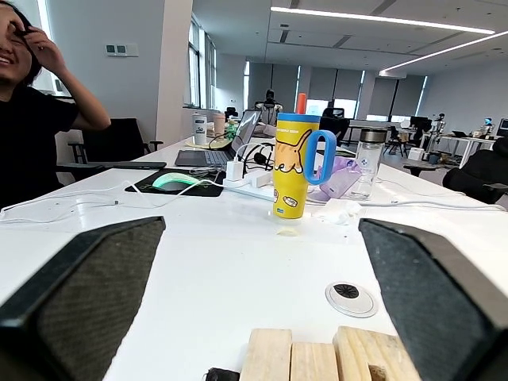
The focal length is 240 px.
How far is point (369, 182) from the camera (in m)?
0.645
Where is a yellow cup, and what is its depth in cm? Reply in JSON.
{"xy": [295, 127], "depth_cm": 43.7}
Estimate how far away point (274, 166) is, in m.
0.488
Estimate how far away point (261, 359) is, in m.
0.186
